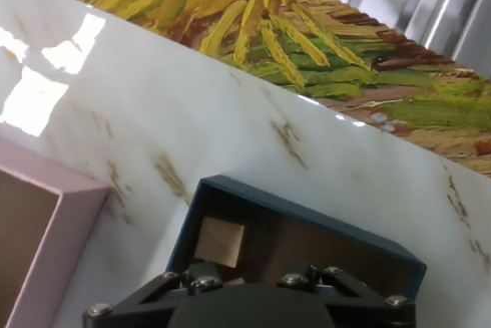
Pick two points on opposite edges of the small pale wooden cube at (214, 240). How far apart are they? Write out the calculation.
Actual size ≈ 3.1 cm
Edge pixels: (198, 236), (240, 247)
Apparent size = √((240 - 198)² + (247 - 236)²) = 43 px
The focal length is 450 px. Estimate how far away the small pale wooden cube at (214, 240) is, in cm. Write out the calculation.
Depth = focal length · actual size / apparent size = 450 · 3.1 / 43 = 32.4 cm
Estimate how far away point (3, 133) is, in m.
0.37
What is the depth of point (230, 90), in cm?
35.4
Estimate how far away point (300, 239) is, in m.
0.34
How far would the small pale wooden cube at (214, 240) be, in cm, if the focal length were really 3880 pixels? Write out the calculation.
Depth = focal length · actual size / apparent size = 3880 · 3.1 / 43 = 279.7 cm
